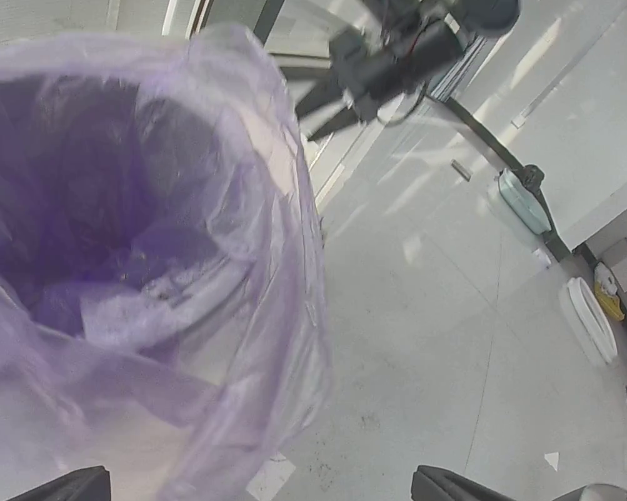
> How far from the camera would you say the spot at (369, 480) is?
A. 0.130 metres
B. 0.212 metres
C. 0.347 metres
C
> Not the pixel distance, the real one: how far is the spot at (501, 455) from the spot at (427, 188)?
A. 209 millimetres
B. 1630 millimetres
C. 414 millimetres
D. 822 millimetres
D
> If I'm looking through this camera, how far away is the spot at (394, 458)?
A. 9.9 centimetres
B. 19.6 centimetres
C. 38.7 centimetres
C
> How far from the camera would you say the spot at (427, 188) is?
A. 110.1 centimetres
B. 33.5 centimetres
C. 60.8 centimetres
A
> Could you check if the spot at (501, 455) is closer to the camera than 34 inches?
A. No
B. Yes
B
